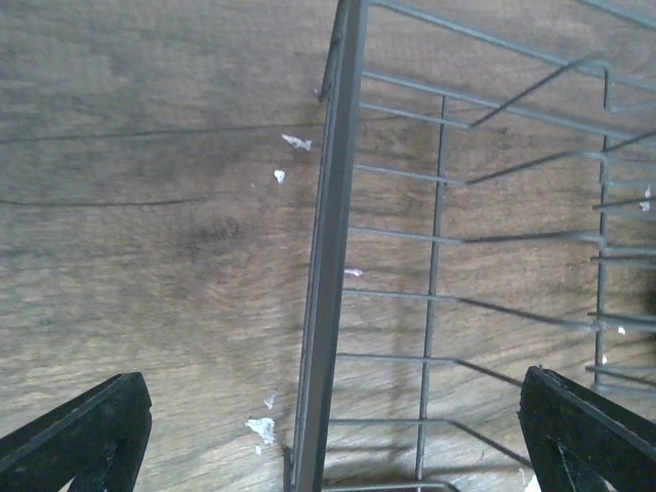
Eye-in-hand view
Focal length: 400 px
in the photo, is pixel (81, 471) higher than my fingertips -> no
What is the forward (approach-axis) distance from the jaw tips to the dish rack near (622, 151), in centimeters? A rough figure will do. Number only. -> 19
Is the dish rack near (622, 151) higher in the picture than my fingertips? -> yes
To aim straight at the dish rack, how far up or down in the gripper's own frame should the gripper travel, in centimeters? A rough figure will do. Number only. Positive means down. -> -2
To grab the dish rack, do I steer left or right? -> right
